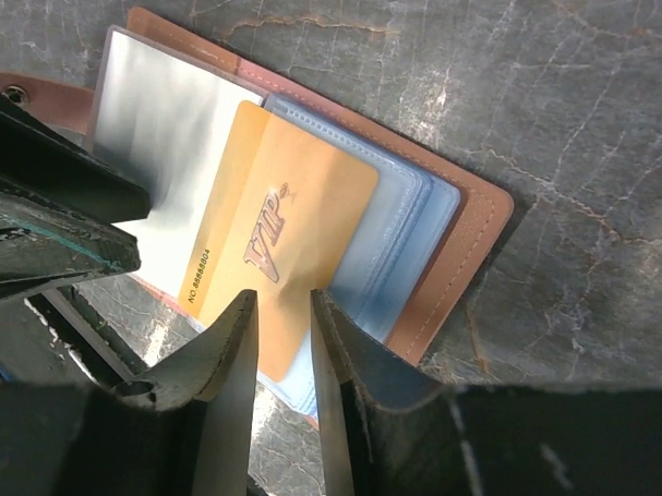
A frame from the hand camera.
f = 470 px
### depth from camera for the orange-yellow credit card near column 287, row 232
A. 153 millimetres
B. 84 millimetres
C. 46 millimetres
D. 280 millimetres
A.

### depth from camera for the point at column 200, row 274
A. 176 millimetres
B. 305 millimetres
A.

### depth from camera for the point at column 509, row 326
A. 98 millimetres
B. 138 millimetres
B.

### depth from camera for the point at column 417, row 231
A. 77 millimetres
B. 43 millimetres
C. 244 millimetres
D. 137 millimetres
D.

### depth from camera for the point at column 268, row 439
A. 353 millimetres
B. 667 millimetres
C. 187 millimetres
C.

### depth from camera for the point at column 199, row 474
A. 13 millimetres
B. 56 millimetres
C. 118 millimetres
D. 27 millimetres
B.

